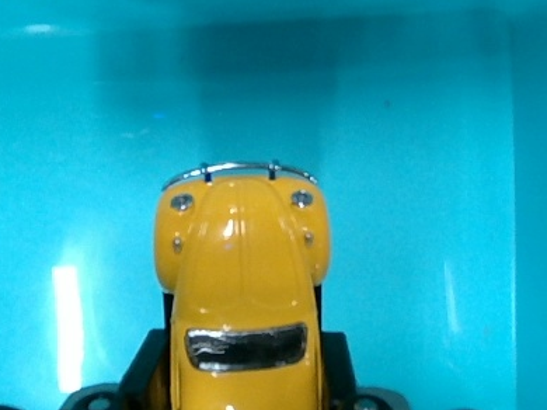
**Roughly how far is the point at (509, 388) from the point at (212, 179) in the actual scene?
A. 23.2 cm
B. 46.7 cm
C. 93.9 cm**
A

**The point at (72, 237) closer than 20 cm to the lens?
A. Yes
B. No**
B

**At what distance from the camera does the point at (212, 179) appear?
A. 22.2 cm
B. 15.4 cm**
B

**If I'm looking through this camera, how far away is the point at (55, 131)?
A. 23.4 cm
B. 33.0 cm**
A

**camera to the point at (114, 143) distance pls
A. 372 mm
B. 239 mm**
B

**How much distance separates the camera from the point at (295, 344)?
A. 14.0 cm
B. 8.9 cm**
A

